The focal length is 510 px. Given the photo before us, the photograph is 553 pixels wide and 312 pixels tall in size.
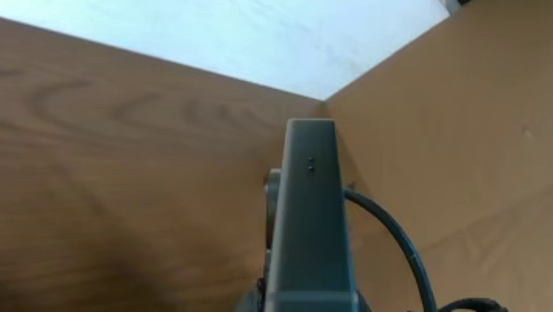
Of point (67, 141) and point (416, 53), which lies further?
point (416, 53)

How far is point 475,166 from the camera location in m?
1.045

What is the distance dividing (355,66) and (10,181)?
0.809 meters

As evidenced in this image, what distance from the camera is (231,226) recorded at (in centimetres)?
67.9

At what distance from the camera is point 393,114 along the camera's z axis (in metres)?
1.136

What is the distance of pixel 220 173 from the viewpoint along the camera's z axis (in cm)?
72.4

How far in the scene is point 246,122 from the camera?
87.0 centimetres

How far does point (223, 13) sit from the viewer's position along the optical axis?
713mm

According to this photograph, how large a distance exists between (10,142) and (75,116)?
3.59 inches

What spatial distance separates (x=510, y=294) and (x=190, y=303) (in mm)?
743

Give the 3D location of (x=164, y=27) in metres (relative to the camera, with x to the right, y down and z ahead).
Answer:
(-0.148, -0.172, 0.681)

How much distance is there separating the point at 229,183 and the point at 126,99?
0.185 m

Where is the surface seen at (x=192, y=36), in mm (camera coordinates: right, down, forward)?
(-119, -171, 729)

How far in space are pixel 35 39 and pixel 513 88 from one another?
0.869m

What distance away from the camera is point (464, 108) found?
1.056 meters

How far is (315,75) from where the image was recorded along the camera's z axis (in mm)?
1066

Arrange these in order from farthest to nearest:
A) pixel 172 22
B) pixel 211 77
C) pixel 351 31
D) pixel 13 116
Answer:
pixel 351 31
pixel 211 77
pixel 172 22
pixel 13 116

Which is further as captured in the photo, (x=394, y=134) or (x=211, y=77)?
(x=394, y=134)

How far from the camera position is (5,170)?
1.499 ft

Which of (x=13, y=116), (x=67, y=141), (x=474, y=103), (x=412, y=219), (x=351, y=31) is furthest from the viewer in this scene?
(x=412, y=219)

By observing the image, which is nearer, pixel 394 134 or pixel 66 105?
pixel 66 105

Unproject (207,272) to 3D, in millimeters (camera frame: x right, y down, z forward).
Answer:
(-78, 133, 598)

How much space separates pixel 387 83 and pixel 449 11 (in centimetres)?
20.7
